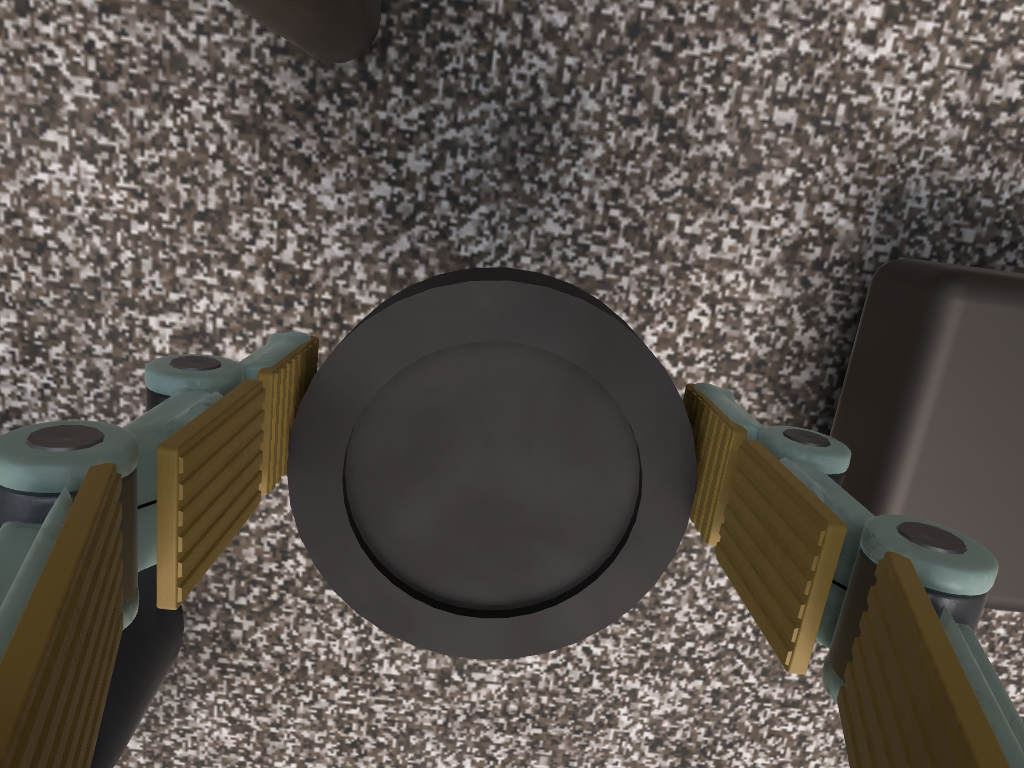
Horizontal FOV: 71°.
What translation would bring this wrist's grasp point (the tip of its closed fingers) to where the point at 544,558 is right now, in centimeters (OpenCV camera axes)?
(1.3, 3.6, 0.4)

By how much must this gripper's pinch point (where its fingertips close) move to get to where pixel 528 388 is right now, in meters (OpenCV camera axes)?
(0.008, -0.012, -0.010)

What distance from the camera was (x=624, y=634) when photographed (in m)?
0.346

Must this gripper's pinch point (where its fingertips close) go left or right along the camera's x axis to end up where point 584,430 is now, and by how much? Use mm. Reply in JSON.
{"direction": "right", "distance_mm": 23}

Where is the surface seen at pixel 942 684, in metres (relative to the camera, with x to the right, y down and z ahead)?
(0.052, 0.036, 0.087)

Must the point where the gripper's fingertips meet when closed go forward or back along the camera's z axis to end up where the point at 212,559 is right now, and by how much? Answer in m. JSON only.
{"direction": "back", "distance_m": 0.055}

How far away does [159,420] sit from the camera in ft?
0.451

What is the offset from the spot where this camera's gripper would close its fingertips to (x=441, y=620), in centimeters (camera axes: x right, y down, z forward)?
(-1.6, 5.3, 0.5)

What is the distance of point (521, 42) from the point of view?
0.899 feet

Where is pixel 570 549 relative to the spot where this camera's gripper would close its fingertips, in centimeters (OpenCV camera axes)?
(2.0, 3.3, 0.3)

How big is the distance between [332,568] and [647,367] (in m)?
0.102

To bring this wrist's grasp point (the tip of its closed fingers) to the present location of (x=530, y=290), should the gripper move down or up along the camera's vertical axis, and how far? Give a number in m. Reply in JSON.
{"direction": "up", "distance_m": 0.037}

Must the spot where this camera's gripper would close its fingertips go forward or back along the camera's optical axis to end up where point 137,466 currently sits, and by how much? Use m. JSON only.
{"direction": "back", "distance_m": 0.068}

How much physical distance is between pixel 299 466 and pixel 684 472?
103 millimetres

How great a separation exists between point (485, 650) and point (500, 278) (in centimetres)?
10.6

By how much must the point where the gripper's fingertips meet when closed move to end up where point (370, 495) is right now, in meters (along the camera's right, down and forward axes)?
(-0.035, 0.017, -0.002)

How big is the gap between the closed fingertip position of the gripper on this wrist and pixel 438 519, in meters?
0.029

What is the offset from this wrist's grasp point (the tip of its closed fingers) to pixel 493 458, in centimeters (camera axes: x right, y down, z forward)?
(-0.1, 0.7, -0.5)

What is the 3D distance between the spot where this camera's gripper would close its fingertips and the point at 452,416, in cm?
1.5

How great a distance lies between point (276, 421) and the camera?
17.7 centimetres
